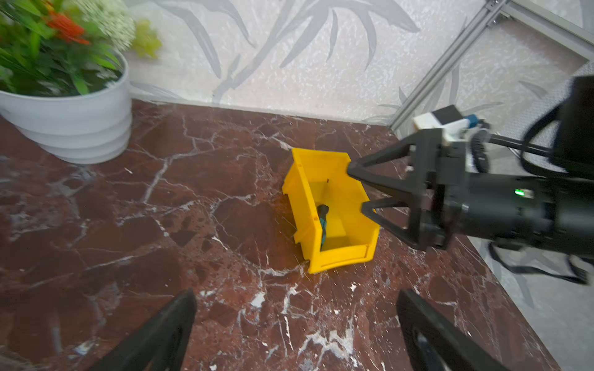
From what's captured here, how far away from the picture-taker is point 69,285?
218 millimetres

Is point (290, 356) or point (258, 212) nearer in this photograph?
point (290, 356)

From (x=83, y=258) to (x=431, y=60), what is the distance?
2.760ft

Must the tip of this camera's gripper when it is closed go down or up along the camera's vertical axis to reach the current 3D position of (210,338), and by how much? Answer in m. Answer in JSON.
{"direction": "down", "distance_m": 0.115}

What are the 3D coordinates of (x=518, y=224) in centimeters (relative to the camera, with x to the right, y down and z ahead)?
(17.9, 3.1, 16.7)

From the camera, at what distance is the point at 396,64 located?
574 millimetres

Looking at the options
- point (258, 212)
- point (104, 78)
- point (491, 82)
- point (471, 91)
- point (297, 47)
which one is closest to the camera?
point (104, 78)

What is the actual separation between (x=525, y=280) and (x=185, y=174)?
0.77 metres

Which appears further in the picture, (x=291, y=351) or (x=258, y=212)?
(x=258, y=212)

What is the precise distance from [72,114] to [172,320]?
0.26 m

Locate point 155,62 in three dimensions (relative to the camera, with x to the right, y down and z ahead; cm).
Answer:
(-25.7, -20.8, 38.1)

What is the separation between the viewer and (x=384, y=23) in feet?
1.55

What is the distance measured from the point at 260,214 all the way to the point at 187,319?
0.26 meters

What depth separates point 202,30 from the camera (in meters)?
0.37

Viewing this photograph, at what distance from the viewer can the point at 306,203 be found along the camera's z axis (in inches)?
12.37

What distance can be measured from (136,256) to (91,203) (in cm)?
9.0

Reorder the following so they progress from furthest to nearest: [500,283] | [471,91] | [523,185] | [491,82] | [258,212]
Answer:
[471,91] → [491,82] → [500,283] → [258,212] → [523,185]

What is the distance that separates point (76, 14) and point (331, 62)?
44.0 centimetres

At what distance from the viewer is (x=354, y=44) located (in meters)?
0.49

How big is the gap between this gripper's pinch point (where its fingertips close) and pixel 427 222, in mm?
167

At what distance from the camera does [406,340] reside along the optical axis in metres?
0.09

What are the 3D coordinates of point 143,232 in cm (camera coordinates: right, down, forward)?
(-19.8, 5.9, 27.0)

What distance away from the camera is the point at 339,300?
32.0cm

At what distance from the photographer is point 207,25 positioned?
1.195ft

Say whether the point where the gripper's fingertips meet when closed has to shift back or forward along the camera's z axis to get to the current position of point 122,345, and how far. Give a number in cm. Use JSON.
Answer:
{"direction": "back", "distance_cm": 3.2}

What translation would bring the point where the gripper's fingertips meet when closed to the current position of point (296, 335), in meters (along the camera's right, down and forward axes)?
(0.001, 0.136, 0.178)

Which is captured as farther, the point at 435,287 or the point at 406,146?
the point at 435,287
